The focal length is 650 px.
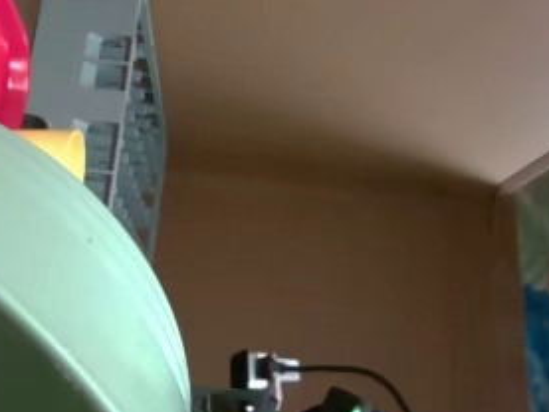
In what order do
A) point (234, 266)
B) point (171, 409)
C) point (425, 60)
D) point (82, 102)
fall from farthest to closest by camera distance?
point (234, 266)
point (425, 60)
point (82, 102)
point (171, 409)

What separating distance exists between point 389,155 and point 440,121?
0.14 meters

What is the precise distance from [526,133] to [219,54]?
474 mm

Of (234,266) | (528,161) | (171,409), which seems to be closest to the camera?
(171,409)

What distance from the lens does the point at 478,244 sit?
1.26 meters

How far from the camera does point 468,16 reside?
0.72 meters

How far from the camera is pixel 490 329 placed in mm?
1224

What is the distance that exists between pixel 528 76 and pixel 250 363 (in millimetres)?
499

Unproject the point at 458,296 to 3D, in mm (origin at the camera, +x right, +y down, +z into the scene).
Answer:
(333, 165, 1230)

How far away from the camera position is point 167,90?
0.91m

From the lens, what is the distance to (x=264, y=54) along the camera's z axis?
812 mm

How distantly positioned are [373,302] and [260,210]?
0.26 m

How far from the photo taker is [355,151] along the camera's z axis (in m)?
1.08

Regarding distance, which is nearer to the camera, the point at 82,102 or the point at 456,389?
the point at 82,102

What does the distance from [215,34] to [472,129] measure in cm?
42.5

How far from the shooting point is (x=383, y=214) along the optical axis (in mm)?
1246

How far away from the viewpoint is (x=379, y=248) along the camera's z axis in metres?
1.23

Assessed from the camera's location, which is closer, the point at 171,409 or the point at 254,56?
the point at 171,409

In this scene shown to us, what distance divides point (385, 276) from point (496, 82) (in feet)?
1.56

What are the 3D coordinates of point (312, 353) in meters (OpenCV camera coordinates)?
(0.063, 0.263, 1.167)

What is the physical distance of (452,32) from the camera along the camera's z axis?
0.75 m

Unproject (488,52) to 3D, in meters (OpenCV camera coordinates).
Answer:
(0.247, -0.180, 0.783)

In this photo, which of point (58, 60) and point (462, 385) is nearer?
point (58, 60)
